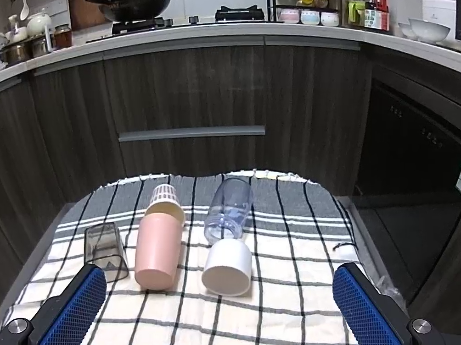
Operator: Which way must the pink cup move to be centred horizontally in the photo, right or left?
Robot: Right.
Operator: Looking at this image, is the pink cup too wide for a gripper whose fingers open to 4 cm? Reply YES or NO.
Robot: YES.
